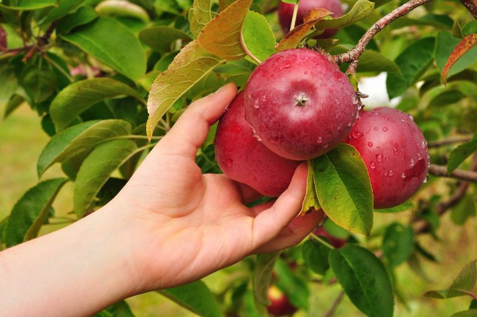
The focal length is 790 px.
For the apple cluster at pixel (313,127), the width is 135mm.
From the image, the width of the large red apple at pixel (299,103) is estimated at 71mm.
